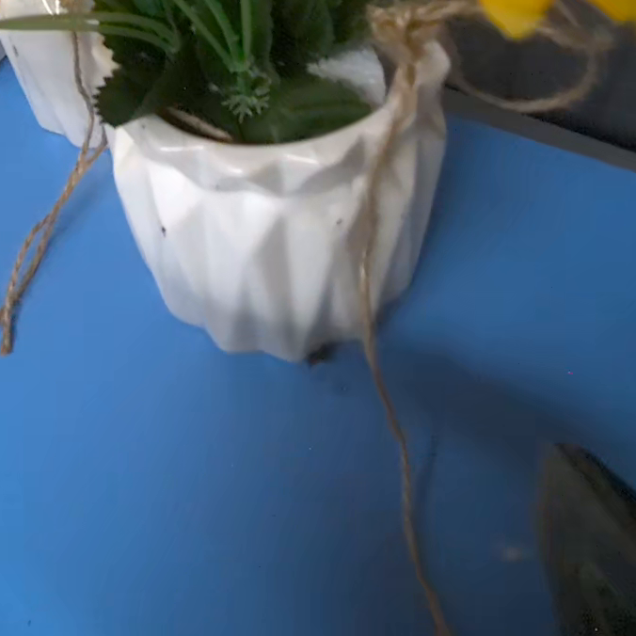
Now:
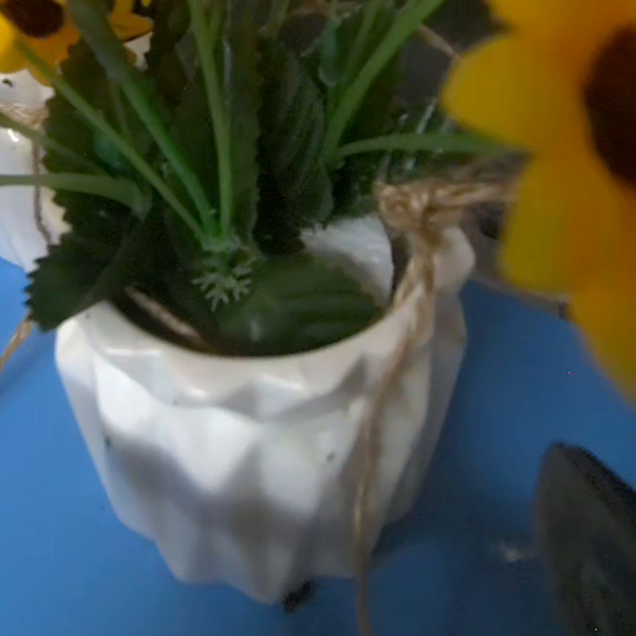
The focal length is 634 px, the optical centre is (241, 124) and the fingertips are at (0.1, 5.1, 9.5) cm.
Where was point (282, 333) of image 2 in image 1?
[297, 132]
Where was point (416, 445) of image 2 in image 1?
[407, 220]
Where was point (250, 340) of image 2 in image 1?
[272, 138]
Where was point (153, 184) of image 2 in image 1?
[187, 17]
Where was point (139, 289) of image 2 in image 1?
[180, 108]
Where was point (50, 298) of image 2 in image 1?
[113, 109]
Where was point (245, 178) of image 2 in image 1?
[261, 10]
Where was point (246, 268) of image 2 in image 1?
[264, 89]
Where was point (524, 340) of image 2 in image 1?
[489, 157]
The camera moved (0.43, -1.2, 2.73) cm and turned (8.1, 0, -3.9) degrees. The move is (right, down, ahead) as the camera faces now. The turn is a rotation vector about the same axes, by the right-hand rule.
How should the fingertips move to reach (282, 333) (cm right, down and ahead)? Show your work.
Match in image 1: (297, 132)
Lens distortion: small, but non-square pixels can throw off triangulation
Estimated depth ~ 11.2 cm
Right of the camera ~ 0.7 cm
Down from the camera ~ 3.4 cm
Offset = (right, down, depth) - fingertips = (0.7, 3.4, 11.2) - (0.1, 5.1, 9.5) = (0.6, -1.7, 1.7) cm
Between the fingers? no
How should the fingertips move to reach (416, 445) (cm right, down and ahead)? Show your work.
Match in image 1: (407, 220)
Lens distortion: small, but non-square pixels can throw off triangulation
Estimated depth ~ 13.0 cm
Right of the camera ~ 3.6 cm
Down from the camera ~ 6.2 cm
Offset = (right, down, depth) - fingertips = (3.6, 6.2, 13.0) - (0.1, 5.1, 9.5) = (3.5, 1.1, 3.5) cm
Between the fingers? no
